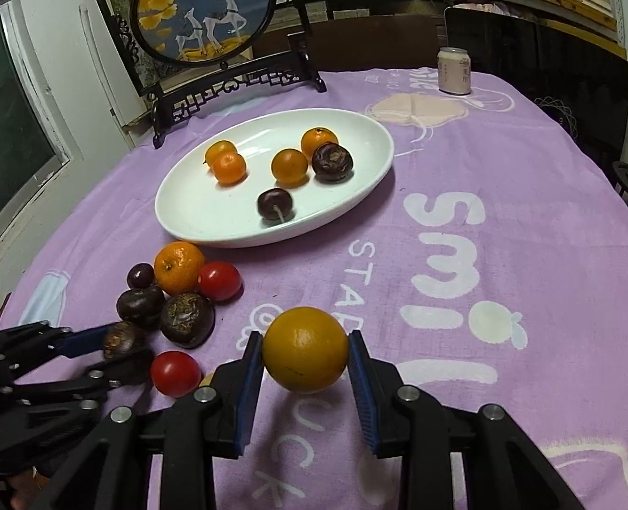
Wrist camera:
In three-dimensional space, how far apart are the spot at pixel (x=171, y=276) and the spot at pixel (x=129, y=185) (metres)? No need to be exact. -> 0.33 m
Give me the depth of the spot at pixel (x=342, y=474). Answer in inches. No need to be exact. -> 5 in
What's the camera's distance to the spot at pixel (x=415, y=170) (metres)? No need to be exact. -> 0.28 m
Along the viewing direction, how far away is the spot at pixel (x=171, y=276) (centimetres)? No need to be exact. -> 20 cm
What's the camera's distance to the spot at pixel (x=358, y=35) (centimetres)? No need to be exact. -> 95 cm
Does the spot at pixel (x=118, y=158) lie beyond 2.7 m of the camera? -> no
